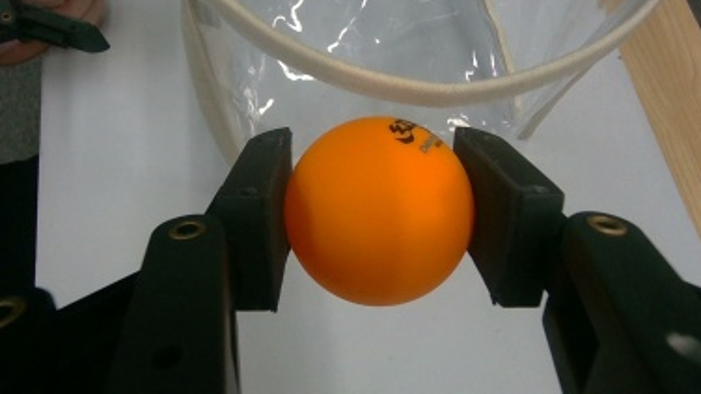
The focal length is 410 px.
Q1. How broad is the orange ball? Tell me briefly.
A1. It measures about 4.2 cm.

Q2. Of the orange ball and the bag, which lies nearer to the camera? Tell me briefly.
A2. The closer one is the orange ball.

